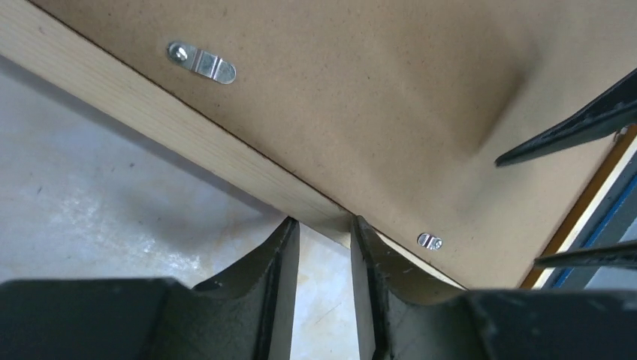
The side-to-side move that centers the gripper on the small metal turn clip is 45 mm to the left.
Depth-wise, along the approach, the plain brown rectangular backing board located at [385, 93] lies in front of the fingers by 46 mm.
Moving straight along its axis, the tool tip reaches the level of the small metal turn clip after 21 mm.
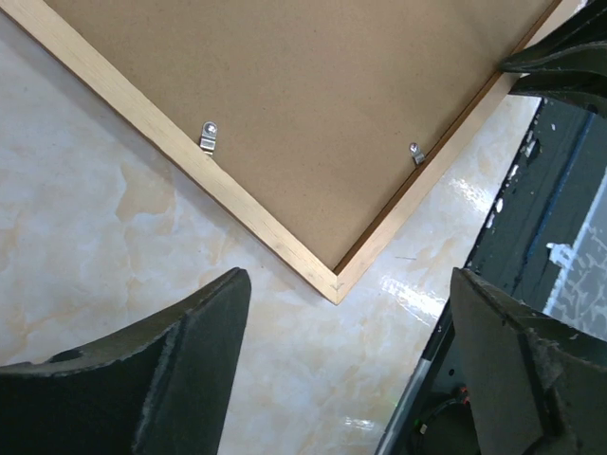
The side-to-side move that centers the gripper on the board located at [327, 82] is 15 mm to the left.
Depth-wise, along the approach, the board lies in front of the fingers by 155 mm.
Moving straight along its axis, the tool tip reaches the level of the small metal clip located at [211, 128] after 109 mm.
